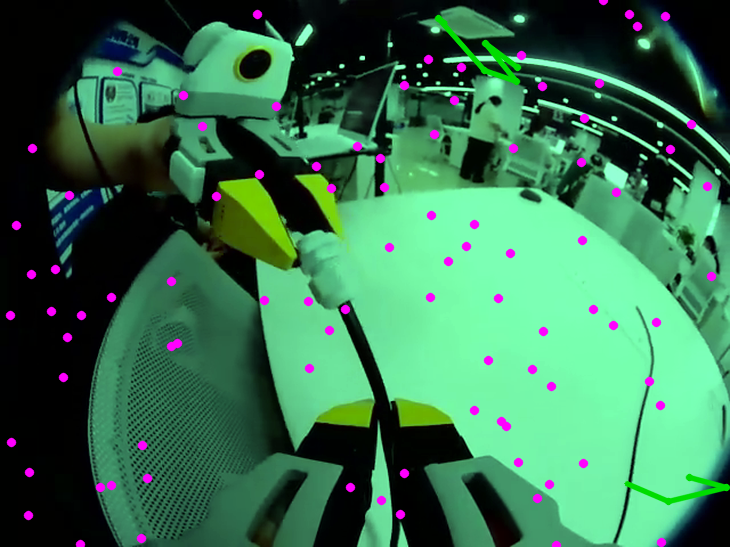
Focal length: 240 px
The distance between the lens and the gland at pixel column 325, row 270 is 10 cm.
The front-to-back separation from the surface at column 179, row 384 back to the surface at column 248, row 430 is 4 cm.
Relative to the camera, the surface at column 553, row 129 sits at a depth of 229 cm.
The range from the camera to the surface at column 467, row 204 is 65 cm.
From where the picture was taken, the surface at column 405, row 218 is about 56 cm away.
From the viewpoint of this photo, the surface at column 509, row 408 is 22 cm away.
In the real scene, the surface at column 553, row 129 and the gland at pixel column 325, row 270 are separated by 415 cm, point to point.
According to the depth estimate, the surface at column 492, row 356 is 28 cm from the camera.
